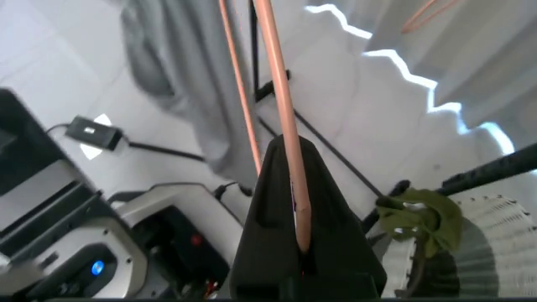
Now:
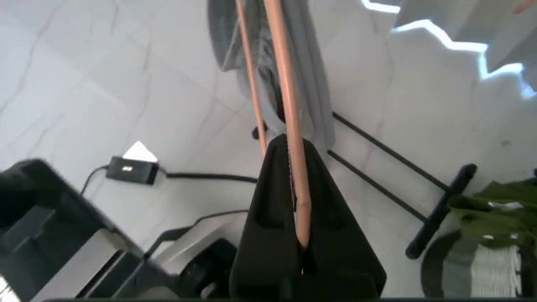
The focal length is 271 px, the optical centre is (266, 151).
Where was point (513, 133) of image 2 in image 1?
[444, 160]
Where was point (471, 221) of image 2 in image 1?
[389, 216]
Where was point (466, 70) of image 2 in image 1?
[416, 101]
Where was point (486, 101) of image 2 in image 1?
[428, 129]
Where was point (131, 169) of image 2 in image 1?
[93, 131]
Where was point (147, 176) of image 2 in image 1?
[109, 141]
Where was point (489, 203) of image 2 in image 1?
[404, 203]
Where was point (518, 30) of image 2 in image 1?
[459, 74]
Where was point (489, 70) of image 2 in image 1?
[435, 105]
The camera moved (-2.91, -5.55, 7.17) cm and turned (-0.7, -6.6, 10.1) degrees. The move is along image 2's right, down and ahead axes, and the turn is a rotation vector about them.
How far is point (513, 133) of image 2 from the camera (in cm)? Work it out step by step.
Match in image 1: (444, 160)
Lens distortion: too large to triangulate
Depth ≈ 98.7 cm
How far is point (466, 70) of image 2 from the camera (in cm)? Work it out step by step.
Match in image 1: (416, 101)
Lens distortion: small
Corrected for the turn = (416, 101) rotated by (0.7, 6.6, -10.1) degrees = (447, 63)
Shift in x = 447 - 466 = -19 px
Pixels from centre = 447 - 266 = 181 px
Depth = (focal length · move right - pixels from centre · move ahead) / shift = (271 · (-2.91) - 181 · 7.17) / (-19) = (-788.61 - 1297.77) / (-19) = -2086.38 / (-19) = 109.8 cm
